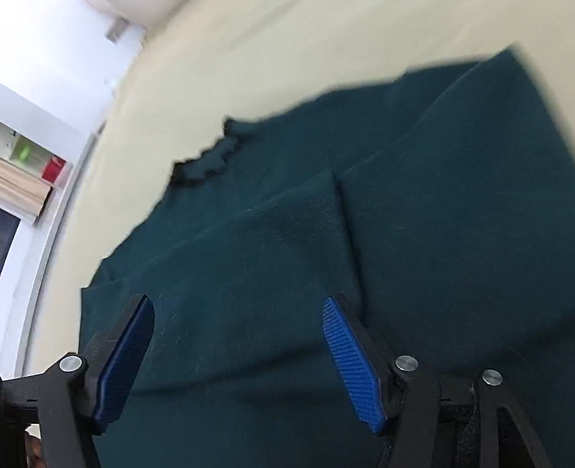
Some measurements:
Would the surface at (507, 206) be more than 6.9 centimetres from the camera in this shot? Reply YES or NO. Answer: YES
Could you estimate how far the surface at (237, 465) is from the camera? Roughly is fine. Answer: ~13 centimetres
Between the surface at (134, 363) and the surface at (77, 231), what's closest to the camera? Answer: the surface at (134, 363)
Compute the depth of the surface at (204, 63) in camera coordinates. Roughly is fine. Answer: ~44 centimetres
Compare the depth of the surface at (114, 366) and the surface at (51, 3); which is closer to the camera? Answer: the surface at (114, 366)
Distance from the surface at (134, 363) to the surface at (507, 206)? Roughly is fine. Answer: ~15 centimetres
